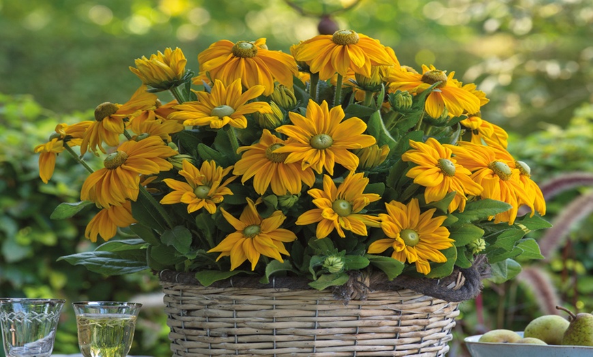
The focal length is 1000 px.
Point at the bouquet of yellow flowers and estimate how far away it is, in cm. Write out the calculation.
Pixel: (300, 169)
Edge pixels: (39, 152), (538, 189)
Apparent span = sqrt((538 - 39)**2 + (189 - 152)**2) = 500 px
Physical span ~ 54.3 cm
Distance from the camera = focal length * physical span / apparent span = 1000 * 54.3 / 500 = 108.6 cm
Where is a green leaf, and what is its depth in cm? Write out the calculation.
Pixel: (109, 261)
Edge pixels: (58, 259), (146, 264)
Apparent span = sqrt((146 - 58)**2 + (264 - 259)**2) = 88 px
Physical span ~ 10.6 cm
Distance from the camera = focal length * physical span / apparent span = 1000 * 10.6 / 88 = 120.5 cm
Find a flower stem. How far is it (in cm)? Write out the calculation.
Pixel: (156, 206)
Edge pixels: (139, 184), (172, 227)
Apparent span = sqrt((172 - 139)**2 + (227 - 184)**2) = 54 px
Physical span ~ 5.9 cm
Distance from the camera = focal length * physical span / apparent span = 1000 * 5.9 / 54 = 109.3 cm
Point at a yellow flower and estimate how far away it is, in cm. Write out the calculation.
Pixel: (222, 106)
Edge pixels: (169, 116), (267, 103)
Apparent span = sqrt((267 - 169)**2 + (116 - 103)**2) = 99 px
Physical span ~ 10.5 cm
Distance from the camera = focal length * physical span / apparent span = 1000 * 10.5 / 99 = 106.1 cm
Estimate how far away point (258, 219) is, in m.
1.067
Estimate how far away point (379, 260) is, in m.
1.055
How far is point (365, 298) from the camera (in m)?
1.076
